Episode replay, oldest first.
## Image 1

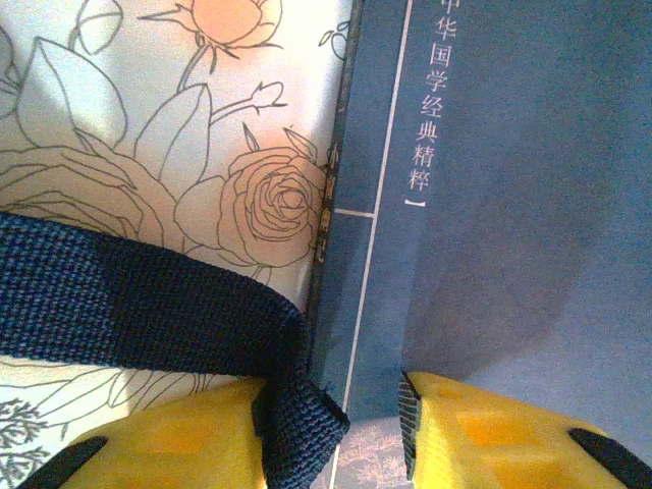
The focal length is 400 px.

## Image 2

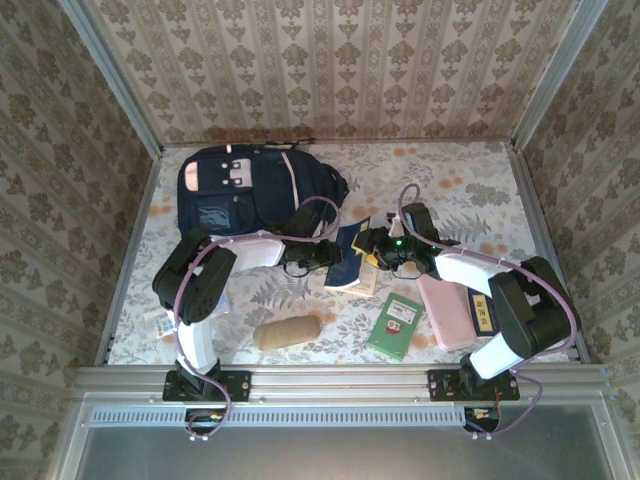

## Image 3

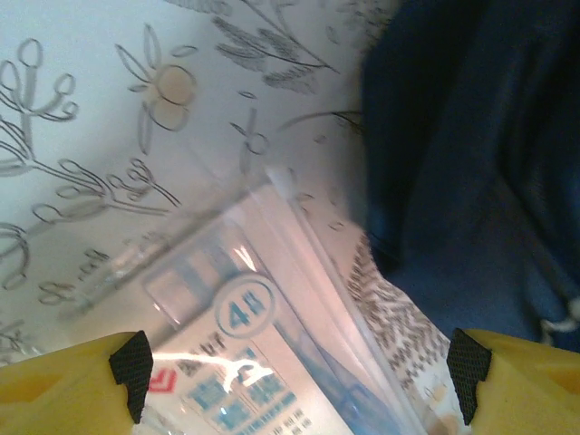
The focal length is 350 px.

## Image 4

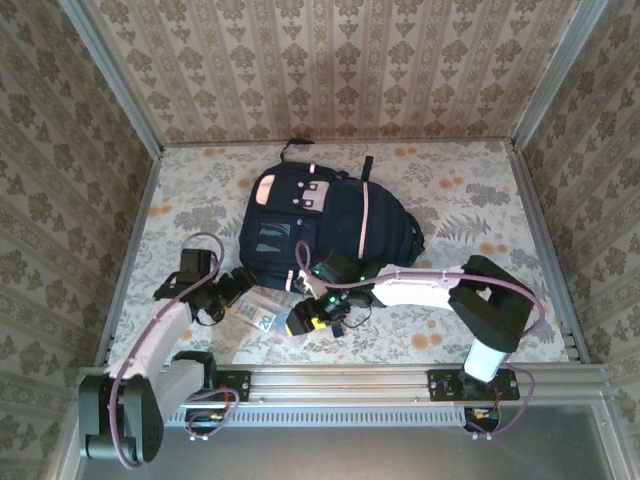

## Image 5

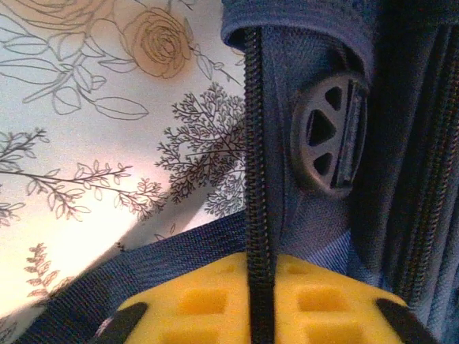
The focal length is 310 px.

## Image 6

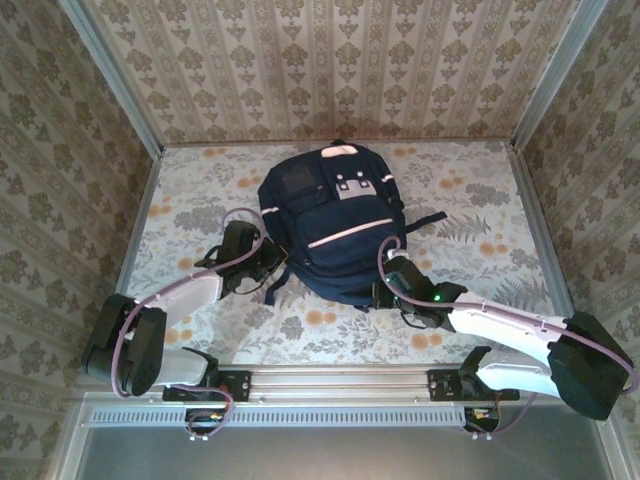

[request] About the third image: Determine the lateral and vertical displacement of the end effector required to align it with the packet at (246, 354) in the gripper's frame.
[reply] Translate 20mm left and 32mm down.
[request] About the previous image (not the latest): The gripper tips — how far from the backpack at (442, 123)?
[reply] About 70mm.
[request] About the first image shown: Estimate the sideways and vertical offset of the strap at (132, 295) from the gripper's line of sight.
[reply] I'd say 37mm left and 33mm up.
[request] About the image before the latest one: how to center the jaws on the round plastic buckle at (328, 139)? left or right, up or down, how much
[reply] I'd say 21mm right and 35mm up.
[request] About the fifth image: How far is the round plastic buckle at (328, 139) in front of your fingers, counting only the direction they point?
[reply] It's 19mm.
